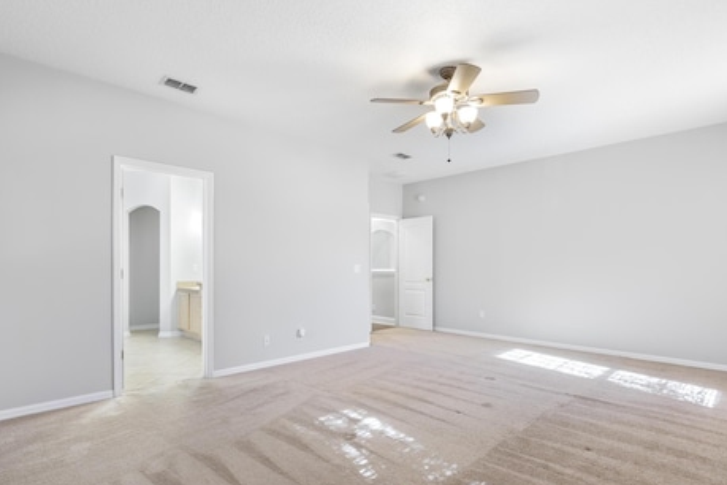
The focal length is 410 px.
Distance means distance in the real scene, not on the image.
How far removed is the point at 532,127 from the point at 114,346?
4.95 m

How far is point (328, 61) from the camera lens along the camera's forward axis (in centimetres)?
336

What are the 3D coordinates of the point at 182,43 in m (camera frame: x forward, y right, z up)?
(3.09, -1.34, 1.46)

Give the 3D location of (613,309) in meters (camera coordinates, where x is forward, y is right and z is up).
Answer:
(5.57, 3.35, -0.92)

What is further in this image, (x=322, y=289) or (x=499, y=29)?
(x=322, y=289)

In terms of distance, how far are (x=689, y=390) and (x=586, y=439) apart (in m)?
1.95

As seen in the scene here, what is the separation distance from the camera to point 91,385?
3.48m

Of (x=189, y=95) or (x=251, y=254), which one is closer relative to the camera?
(x=189, y=95)

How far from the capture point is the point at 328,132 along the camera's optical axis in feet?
16.7

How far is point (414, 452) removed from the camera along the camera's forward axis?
8.58 ft

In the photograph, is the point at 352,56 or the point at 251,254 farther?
the point at 251,254

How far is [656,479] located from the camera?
7.61 ft

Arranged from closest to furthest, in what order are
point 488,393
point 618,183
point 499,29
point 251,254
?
point 499,29 < point 488,393 < point 251,254 < point 618,183

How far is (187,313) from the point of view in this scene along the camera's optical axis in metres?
6.52

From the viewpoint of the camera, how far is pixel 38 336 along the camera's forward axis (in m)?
3.24

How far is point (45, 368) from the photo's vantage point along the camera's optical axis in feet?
10.7

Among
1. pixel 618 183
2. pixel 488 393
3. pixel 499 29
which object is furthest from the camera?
pixel 618 183

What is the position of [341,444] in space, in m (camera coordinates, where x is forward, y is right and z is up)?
(2.70, -0.15, -1.36)

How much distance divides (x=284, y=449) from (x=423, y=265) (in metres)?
5.41

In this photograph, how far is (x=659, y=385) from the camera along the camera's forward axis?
162 inches

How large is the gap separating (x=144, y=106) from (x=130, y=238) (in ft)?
14.7

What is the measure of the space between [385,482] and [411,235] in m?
5.91

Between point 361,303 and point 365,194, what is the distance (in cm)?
161
